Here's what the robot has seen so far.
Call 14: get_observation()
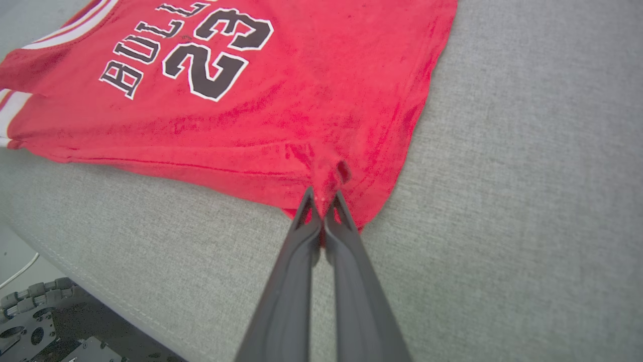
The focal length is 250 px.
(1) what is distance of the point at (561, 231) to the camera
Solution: About 0.126 m.
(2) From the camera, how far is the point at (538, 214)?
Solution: About 0.130 m.
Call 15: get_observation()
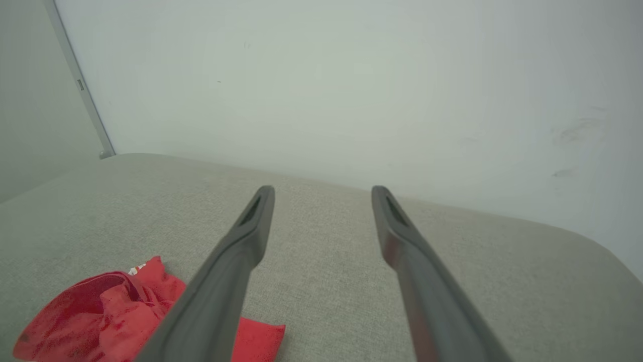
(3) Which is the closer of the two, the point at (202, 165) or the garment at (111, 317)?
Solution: The garment at (111, 317).
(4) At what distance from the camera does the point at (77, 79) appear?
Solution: About 0.854 m.
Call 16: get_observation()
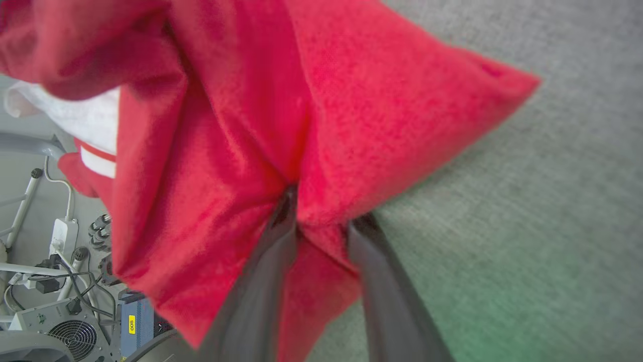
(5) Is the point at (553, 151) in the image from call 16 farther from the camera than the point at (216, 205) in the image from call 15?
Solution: Nope.
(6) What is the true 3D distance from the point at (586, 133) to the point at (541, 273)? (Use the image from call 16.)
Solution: About 0.038 m.
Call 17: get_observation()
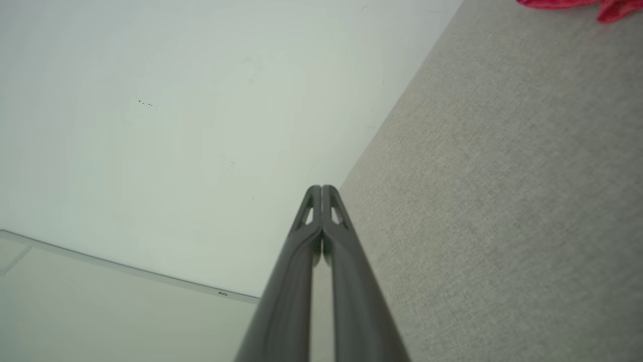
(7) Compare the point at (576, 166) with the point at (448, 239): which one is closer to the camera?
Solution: The point at (576, 166).
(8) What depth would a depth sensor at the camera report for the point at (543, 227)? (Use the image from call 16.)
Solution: About 0.064 m.
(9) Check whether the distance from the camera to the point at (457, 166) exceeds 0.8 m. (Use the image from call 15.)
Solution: Nope.
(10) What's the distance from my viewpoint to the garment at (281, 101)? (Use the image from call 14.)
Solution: About 0.181 m.
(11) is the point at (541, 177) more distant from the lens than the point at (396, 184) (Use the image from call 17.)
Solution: Nope.
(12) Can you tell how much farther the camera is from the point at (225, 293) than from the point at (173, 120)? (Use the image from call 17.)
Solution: About 0.494 m.
